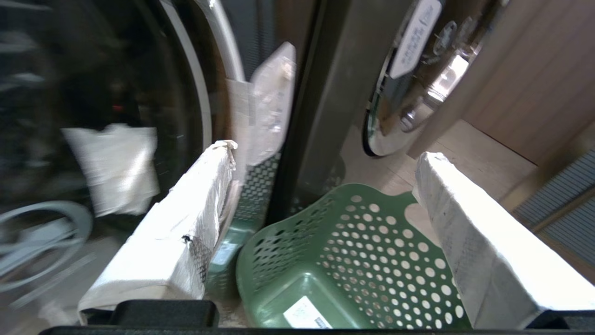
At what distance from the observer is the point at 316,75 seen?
34.7cm

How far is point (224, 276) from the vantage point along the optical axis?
484 mm

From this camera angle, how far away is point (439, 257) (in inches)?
20.03

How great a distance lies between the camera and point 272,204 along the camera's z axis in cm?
49.9

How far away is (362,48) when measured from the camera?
0.348 metres

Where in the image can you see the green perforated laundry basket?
(372,242)

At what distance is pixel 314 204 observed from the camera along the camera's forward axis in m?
0.559

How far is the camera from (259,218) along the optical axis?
1.562ft

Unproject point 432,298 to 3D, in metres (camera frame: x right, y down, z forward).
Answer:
(0.241, 0.223, 0.534)

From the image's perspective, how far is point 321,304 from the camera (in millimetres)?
711

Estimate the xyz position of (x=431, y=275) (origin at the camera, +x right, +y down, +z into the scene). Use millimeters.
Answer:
(237, 180, 528)
